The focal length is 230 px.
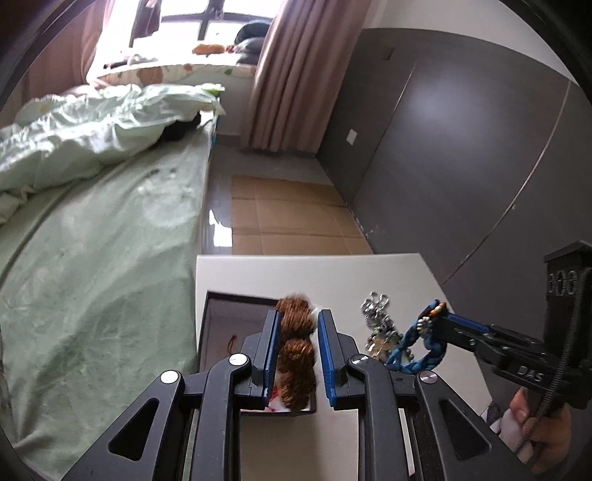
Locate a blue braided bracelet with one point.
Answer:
[414, 344]

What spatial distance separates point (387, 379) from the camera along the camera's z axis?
0.213 ft

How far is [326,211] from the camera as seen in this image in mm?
1245

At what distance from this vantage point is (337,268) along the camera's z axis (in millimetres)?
361

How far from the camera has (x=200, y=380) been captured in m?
0.068

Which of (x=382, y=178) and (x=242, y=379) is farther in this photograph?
(x=382, y=178)

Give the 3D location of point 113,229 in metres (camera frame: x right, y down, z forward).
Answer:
(-0.303, -0.046, 0.282)

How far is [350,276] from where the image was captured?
356mm

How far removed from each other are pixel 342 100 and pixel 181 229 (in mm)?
1487

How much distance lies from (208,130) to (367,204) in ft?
2.816

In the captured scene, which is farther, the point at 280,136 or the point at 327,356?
the point at 280,136

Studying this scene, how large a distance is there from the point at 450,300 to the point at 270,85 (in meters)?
1.495

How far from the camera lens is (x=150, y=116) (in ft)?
1.472

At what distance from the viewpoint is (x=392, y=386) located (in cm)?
6.0

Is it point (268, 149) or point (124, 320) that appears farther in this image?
point (268, 149)

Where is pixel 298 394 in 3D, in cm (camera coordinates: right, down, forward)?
(0.0, 7.2, 10.5)

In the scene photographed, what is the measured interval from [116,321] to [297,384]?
0.236m

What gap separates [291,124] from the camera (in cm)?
137.9
